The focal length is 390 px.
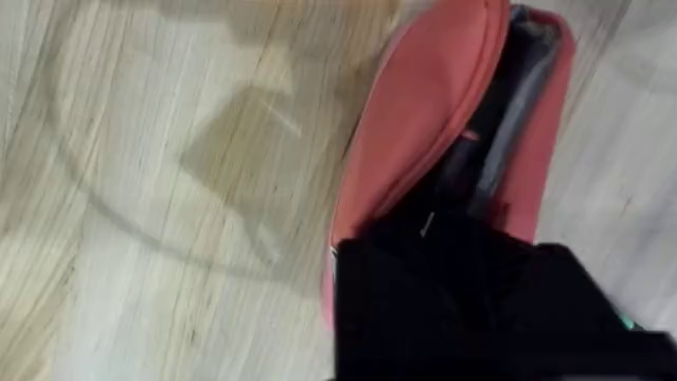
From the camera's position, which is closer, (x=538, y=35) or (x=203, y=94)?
(x=538, y=35)

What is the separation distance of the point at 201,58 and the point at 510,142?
0.172m

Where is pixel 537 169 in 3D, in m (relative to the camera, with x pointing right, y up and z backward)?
(0.106, 0.011, -0.206)

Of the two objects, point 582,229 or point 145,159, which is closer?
point 145,159

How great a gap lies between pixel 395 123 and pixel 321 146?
5.6 centimetres

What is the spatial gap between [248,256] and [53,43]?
0.160 meters

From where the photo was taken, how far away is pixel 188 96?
0.221 metres

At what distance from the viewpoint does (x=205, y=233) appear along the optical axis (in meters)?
0.245

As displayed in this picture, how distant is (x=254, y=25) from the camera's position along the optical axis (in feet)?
0.705

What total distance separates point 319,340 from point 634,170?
25.5 cm

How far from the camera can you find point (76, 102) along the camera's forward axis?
21.4cm

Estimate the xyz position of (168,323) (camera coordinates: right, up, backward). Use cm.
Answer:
(-11.5, -9.0, -26.0)

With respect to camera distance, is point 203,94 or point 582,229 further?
point 582,229

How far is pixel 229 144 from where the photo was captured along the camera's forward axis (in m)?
0.231

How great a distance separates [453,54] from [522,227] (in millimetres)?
99

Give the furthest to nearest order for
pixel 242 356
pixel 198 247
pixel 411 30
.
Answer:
1. pixel 242 356
2. pixel 198 247
3. pixel 411 30

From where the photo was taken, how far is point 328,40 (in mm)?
223

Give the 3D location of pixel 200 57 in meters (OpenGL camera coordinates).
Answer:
(-0.077, 0.074, -0.216)

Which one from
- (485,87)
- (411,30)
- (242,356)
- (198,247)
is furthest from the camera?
(242,356)

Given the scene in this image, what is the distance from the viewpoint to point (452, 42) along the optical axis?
19.2 cm

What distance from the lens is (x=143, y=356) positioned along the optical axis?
0.265 meters

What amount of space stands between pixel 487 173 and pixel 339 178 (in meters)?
0.090

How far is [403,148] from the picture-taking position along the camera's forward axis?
7.70 inches
